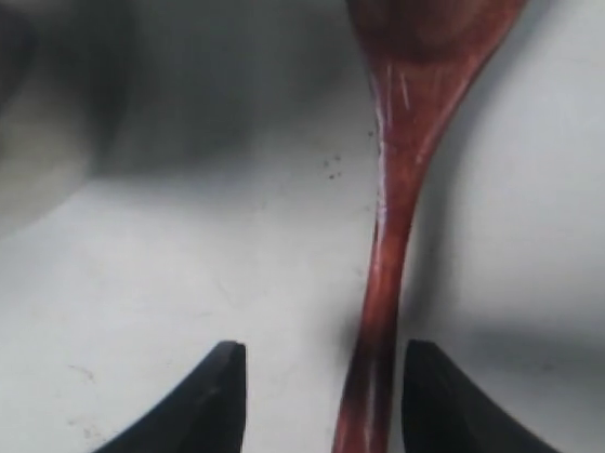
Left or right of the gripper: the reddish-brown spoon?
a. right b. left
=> a. right
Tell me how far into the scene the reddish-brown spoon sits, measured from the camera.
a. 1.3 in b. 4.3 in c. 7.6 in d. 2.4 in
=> b. 4.3 in
